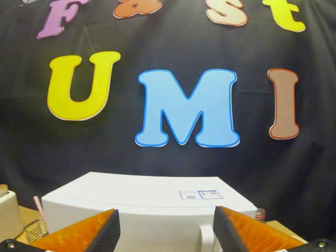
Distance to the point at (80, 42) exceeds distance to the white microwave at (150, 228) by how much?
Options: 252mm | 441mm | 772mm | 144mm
441mm
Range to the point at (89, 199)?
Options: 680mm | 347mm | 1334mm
347mm
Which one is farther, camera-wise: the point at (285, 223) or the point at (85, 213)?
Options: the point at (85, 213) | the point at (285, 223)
the point at (285, 223)
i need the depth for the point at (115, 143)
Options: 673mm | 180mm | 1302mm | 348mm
673mm
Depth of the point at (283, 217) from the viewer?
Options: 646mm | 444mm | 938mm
646mm
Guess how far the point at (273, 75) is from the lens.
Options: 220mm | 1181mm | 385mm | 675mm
675mm
